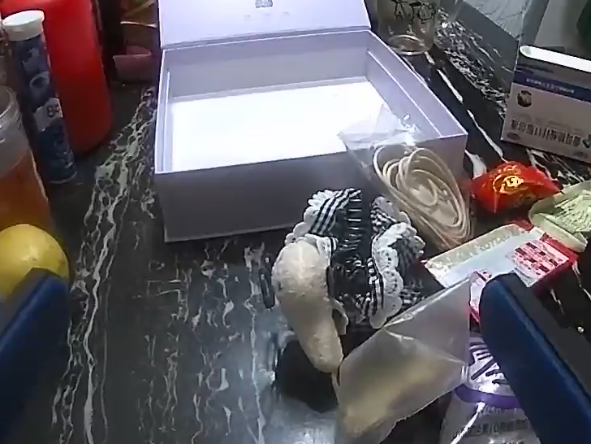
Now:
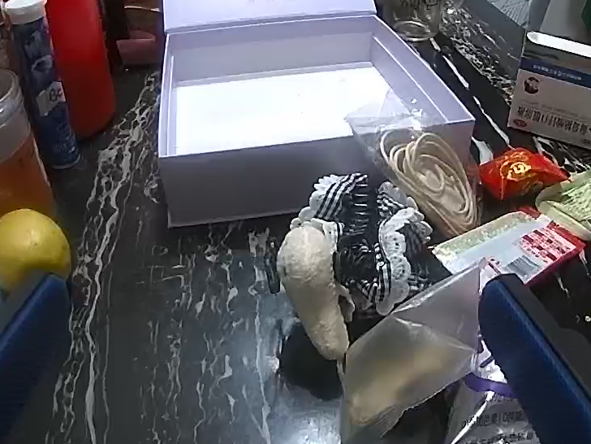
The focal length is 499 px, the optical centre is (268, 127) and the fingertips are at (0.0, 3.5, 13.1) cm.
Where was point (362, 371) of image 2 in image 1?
[356, 384]
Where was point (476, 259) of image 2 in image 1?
[468, 273]
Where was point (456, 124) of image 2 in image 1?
[449, 138]
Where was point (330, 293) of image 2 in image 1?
[323, 308]
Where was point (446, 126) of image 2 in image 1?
[439, 141]
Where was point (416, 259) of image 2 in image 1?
[409, 273]
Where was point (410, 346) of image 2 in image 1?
[402, 359]
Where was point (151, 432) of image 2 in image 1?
[148, 443]
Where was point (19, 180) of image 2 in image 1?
[17, 195]
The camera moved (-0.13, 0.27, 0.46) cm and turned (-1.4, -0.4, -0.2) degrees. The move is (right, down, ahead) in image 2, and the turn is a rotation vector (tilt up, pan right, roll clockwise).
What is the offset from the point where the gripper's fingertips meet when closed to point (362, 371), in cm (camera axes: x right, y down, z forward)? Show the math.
Same point in image 1: (356, 384)
Lens distortion: too large to triangulate
Depth by eye ≈ 19.3 cm
Right of the camera ≈ 4.0 cm
Down from the camera ≈ 10.4 cm
Offset = (right, down, depth) - fingertips = (4.0, 10.4, 19.3) - (0.0, 3.5, 13.1) = (4.0, 6.9, 6.2) cm
If I closed now, would that point be between the fingertips? no
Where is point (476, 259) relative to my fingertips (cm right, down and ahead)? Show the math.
Same point in image 1: (468, 273)
Lens distortion: too large to triangulate
Depth by eye ≈ 25.6 cm
Right of the camera ≈ 11.7 cm
Down from the camera ≈ 7.4 cm
Offset = (right, down, depth) - fingertips = (11.7, 7.4, 25.6) - (0.0, 3.5, 13.1) = (11.7, 3.9, 12.5) cm
If I closed now, would that point be between the fingertips? no
